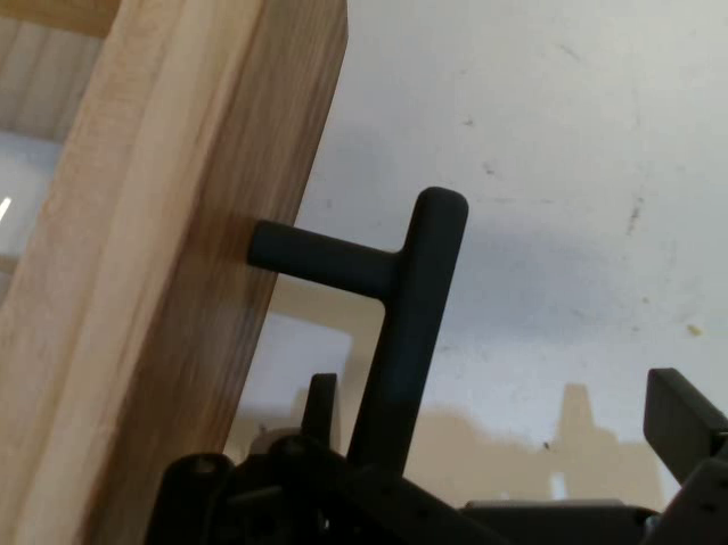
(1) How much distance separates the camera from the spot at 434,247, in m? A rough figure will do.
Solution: ~0.17 metres
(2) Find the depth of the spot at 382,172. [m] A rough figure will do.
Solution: ~0.27 metres
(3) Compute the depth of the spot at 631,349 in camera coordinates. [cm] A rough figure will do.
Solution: ~25 centimetres
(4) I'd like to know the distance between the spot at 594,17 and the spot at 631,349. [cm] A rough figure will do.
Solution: ~13 centimetres
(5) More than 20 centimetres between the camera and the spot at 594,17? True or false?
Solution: true
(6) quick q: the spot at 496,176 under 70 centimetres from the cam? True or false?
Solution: true
